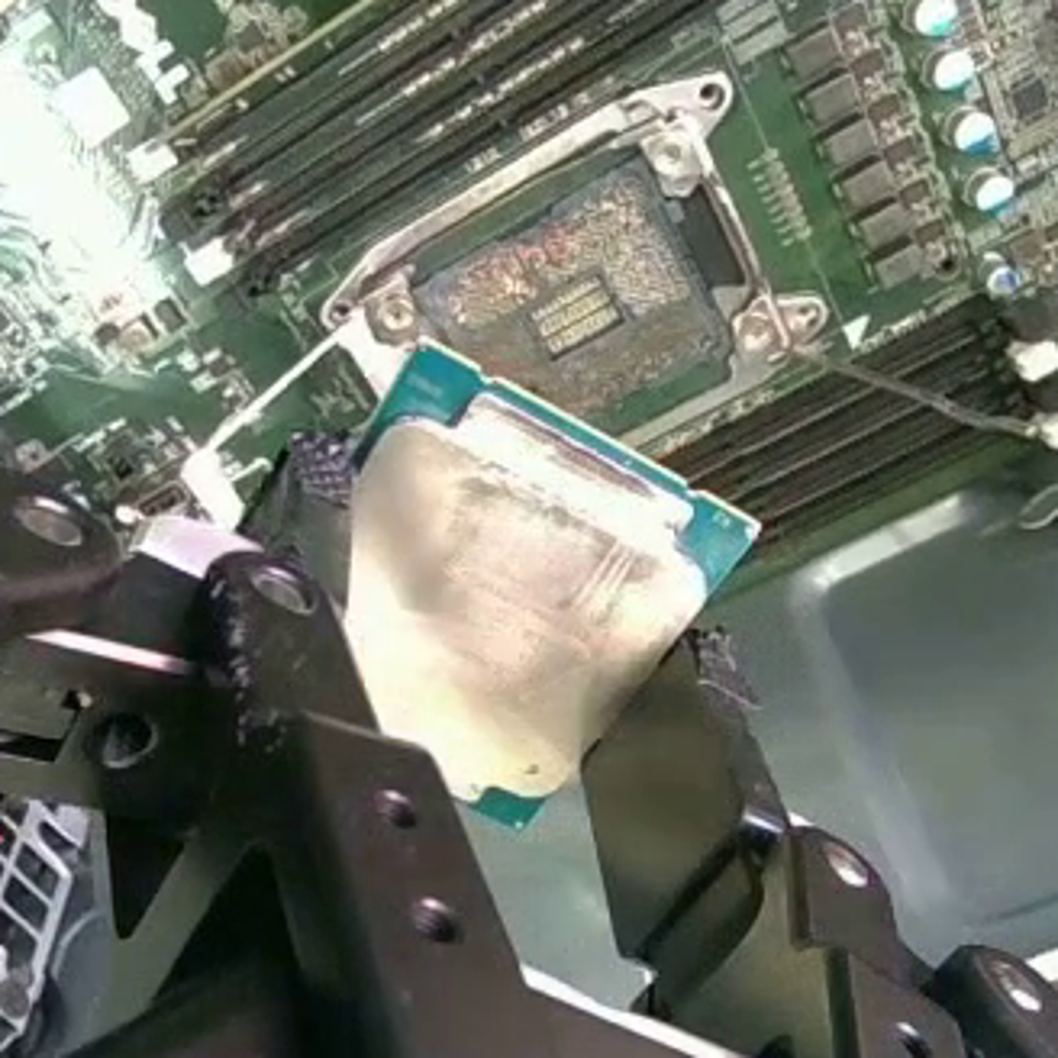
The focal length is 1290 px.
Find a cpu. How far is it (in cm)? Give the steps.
Position in the image: (514, 608)
Edge pixels: (350, 512), (644, 679)
Size in pixels = √((644 - 350)² + (679 - 512)²) = 338 px
Physical size ≈ 4.0 cm
Distance = focal length × physical size / size in pixels = 1290 × 4.0 / 338 = 15.3 cm
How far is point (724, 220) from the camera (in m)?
0.28
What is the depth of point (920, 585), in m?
0.32
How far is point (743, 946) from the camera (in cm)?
11.4
